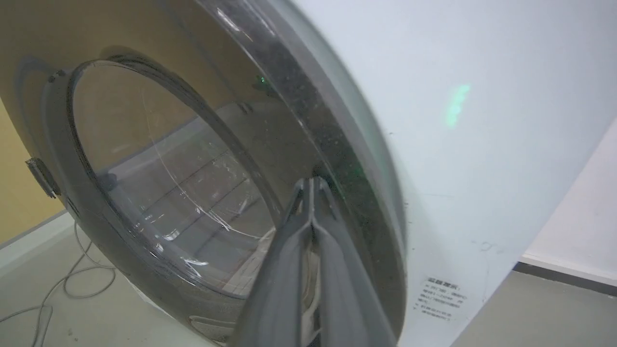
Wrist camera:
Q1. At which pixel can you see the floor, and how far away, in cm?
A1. (530, 313), 60.1 centimeters

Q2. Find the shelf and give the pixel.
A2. can't see any shelf

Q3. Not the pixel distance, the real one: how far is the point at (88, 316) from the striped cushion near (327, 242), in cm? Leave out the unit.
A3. not visible

